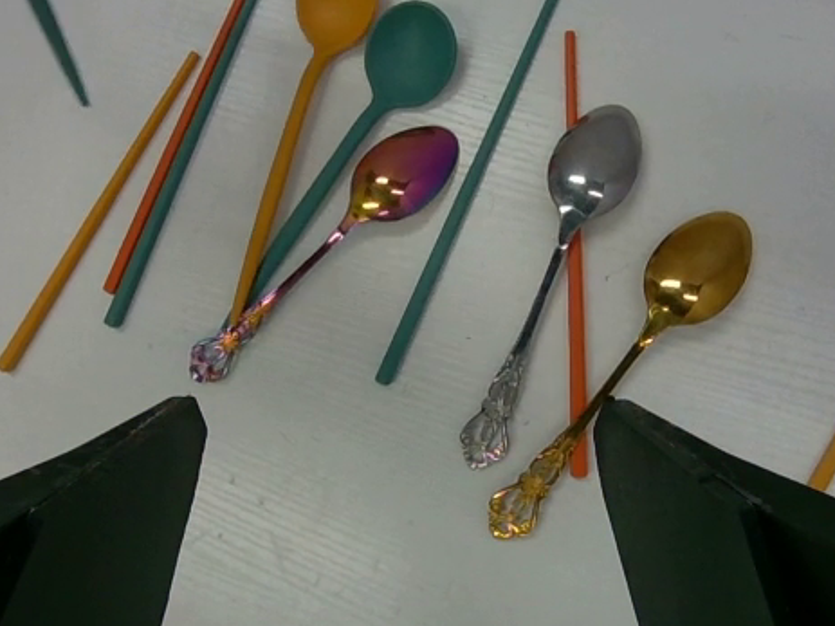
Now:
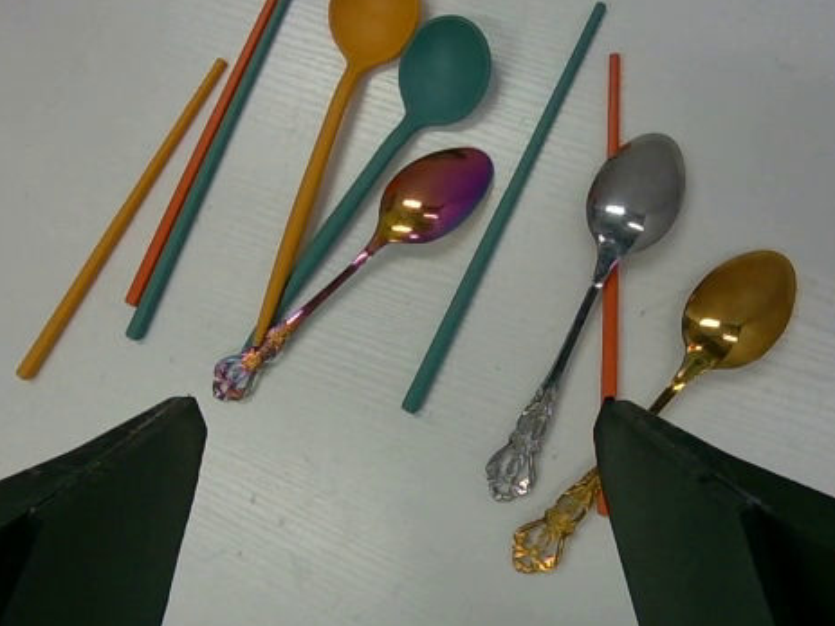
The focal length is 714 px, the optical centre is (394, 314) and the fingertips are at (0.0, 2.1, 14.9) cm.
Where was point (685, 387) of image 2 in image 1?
[649, 345]
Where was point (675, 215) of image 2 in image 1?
[633, 181]
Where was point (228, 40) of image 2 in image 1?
[200, 34]
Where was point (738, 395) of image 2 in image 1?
[701, 353]
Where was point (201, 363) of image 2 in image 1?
[178, 347]
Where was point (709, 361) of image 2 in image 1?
[671, 320]
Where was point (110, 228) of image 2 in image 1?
[88, 219]
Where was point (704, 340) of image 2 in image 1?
[666, 300]
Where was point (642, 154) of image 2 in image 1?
[600, 125]
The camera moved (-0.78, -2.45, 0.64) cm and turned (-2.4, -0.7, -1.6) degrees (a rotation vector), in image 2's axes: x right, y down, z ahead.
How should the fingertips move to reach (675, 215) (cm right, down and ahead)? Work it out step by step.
Match in image 1: (633, 181)
Lens distortion: small
Without the rotation = (633, 181) rotated by (2.4, 0.7, 1.6) degrees = (649, 156)
Shift in y = 156 − 215 = -59 px
Pixels from centre = 156 − 314 = -158 px
Depth = (focal length × move down − pixels from centre × move ahead) / shift = (714 × (-2.45) − (-158) × 0.64) / (-59) = (-1749.3 − (-101.12)) / (-59) = -1648.18 / (-59) = 27.9 cm
Right of the camera = (x − centre x) × depth / focal length = (675 − 394) × 27.9 / 714 = 11.0 cm
Down from the camera = (y − centre y) × depth / focal length = (215 − 314) × 27.9 / 714 = -3.9 cm
From the fingertips = (right, down, depth) − fingertips = (11.0, -3.9, 27.9) − (0.0, 2.1, 14.9) = (11.0, -6.0, 13.0) cm
Would the fingertips close on that exact spot? no
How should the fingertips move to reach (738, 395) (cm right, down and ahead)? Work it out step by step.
Match in image 1: (701, 353)
Lens distortion: small
Without the rotation = (701, 353) rotated by (2.4, 0.7, 1.6) degrees = (710, 332)
Shift in y = 332 − 395 = -63 px
Pixels from centre = 332 − 314 = 18 px
Depth = (focal length × move down − pixels from centre × move ahead) / shift = (714 × (-2.45) − 18 × 0.64) / (-63) = (-1749.3 − 11.52) / (-63) = -1760.82 / (-63) = 27.9 cm
Right of the camera ≈ 13.6 cm
Down from the camera ≈ 3.2 cm
From the fingertips = (right, down, depth) − fingertips = (13.6, 3.2, 27.9) − (0.0, 2.1, 14.9) = (13.6, 1.1, 13.0) cm
Would the fingertips close on that exact spot? no
